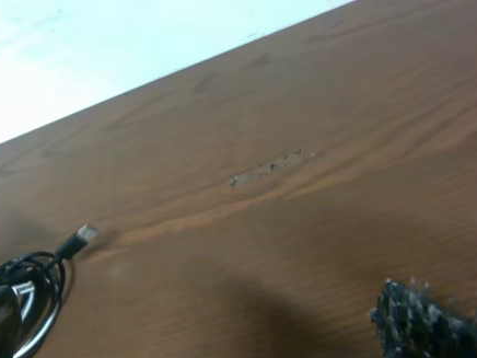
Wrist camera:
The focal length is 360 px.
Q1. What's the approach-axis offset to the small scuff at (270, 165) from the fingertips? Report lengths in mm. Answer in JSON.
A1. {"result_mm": 233}

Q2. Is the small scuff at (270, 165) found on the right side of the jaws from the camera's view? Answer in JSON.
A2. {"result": true}

